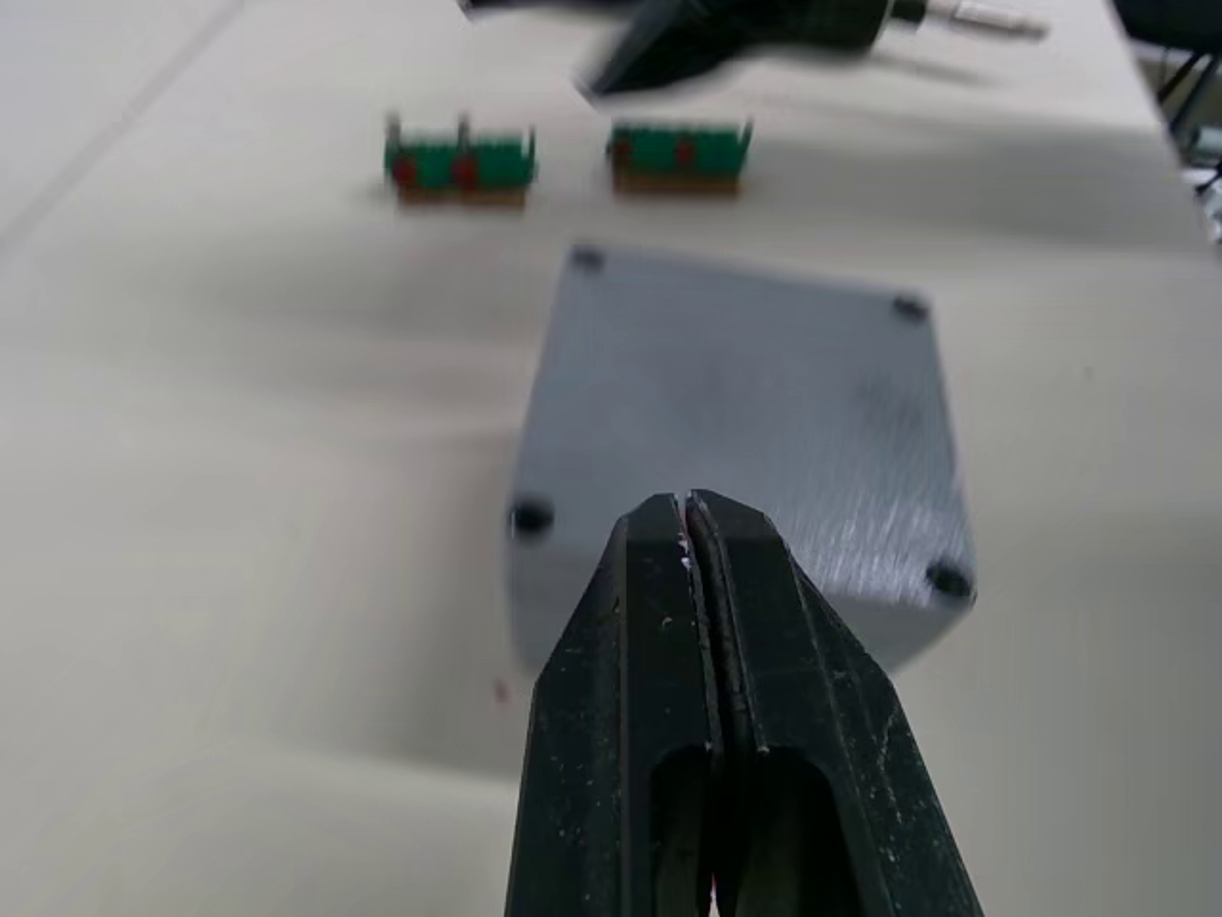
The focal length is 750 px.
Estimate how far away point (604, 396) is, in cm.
13.5
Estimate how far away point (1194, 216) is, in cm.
28.9
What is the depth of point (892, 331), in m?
0.15
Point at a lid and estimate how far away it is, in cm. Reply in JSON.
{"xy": [747, 409], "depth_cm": 13.6}
